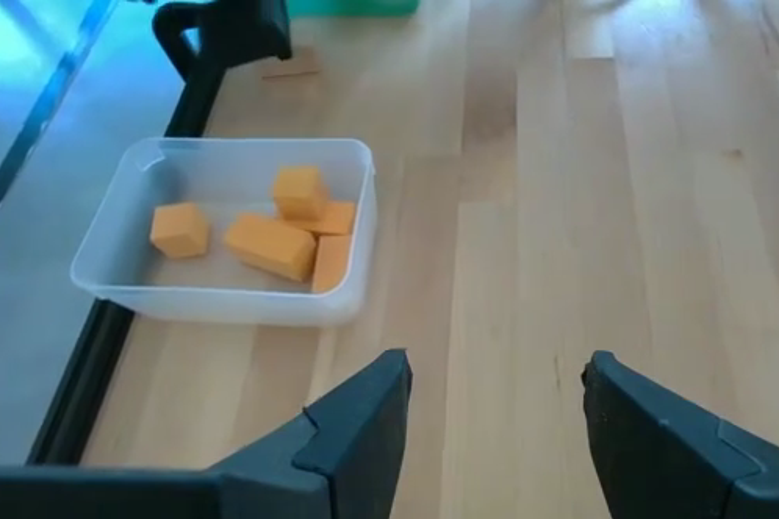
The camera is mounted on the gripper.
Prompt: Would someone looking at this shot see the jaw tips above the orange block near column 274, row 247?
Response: No.

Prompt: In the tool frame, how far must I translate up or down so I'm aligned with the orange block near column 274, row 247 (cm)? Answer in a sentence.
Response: The gripper's vertical error to the orange block near column 274, row 247, expressed in its own frame, is 4.6 centimeters down.

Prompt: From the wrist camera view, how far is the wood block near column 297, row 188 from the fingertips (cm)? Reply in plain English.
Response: Straight-line range from the fingertips to the wood block near column 297, row 188: 31.1 centimeters.

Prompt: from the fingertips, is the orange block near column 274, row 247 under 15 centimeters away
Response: no

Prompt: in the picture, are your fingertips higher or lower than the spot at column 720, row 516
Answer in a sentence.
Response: The fingertips are higher in the picture.

